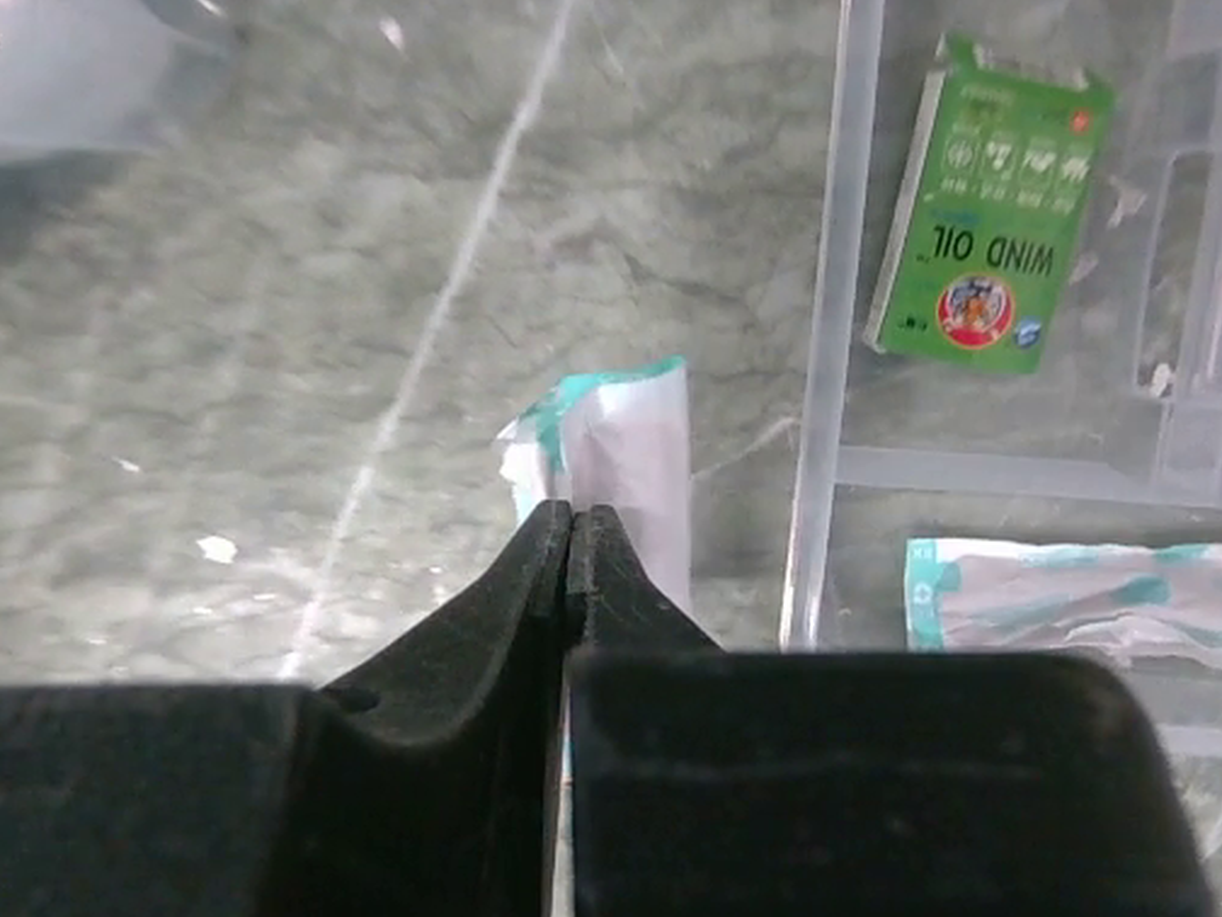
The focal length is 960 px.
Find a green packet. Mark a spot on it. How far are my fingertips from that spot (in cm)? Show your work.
Where the fingertips would meet: pixel (592, 513), depth ≈ 14.9 cm
Green packet: pixel (1012, 132), depth ≈ 18.2 cm
Ahead = object depth - fingertip depth = 18.2 - 14.9 = 3.3 cm
Right of the fingertips ≈ 8.0 cm
Down from the fingertips ≈ -6.9 cm
Straight-line distance = √(ahead² + right² + down²) = √(3.3² + 8.0² + (-6.9)²) = 11.1 cm
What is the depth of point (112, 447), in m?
0.234
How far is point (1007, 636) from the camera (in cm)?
22.2
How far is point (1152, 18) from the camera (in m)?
0.198
